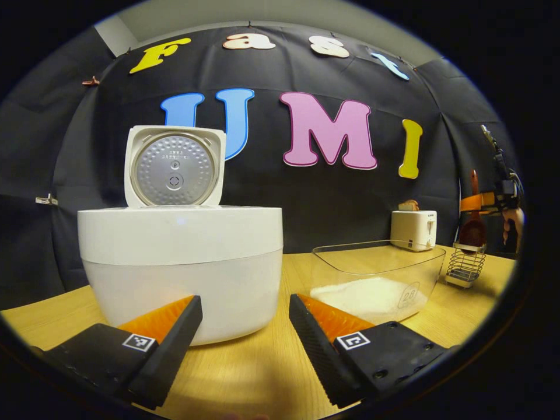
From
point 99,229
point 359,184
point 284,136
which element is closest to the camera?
point 99,229

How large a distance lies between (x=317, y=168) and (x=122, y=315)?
637 millimetres

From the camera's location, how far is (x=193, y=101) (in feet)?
1.601

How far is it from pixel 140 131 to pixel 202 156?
157mm

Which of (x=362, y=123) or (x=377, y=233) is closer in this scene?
(x=362, y=123)

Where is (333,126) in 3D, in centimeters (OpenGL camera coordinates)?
(19.7, 32.2, -57.4)

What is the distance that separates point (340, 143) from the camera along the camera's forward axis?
592 mm

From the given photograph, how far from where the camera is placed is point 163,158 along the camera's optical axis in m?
0.329

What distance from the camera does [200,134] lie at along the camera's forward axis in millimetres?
360

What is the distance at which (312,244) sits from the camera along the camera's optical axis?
68.9 cm

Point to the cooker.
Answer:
(180, 262)

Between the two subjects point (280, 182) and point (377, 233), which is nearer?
point (280, 182)

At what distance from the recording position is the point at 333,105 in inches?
22.30

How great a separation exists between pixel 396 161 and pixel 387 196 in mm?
172

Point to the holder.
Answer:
(464, 267)

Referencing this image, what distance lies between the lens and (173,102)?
1.551 ft

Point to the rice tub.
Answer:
(375, 280)

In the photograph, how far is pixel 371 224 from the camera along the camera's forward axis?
70.8 cm

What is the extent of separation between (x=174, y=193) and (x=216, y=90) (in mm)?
455

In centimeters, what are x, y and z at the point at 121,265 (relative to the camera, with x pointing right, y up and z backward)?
(-12.1, -4.9, -10.0)
